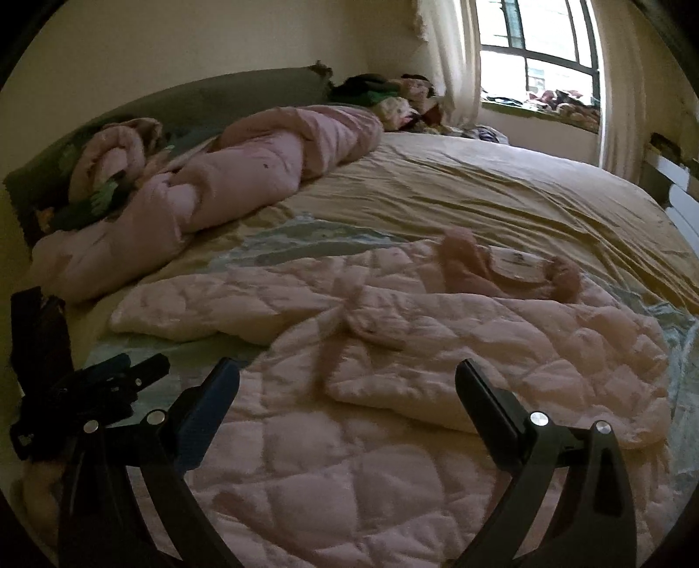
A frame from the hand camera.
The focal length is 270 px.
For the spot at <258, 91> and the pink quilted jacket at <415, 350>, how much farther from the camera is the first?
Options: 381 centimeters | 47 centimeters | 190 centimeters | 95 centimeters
95 centimeters
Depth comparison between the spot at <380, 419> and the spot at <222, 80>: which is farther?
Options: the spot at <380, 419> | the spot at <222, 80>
the spot at <222, 80>
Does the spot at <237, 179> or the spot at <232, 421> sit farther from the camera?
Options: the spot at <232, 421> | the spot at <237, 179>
the spot at <237, 179>
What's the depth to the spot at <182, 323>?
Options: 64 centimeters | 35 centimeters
35 centimeters
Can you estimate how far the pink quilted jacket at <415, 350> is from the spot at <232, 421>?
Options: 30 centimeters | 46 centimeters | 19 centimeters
19 centimeters
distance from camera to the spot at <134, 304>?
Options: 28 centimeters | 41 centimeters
41 centimeters
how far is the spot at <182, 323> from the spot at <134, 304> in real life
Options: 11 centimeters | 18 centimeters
18 centimeters
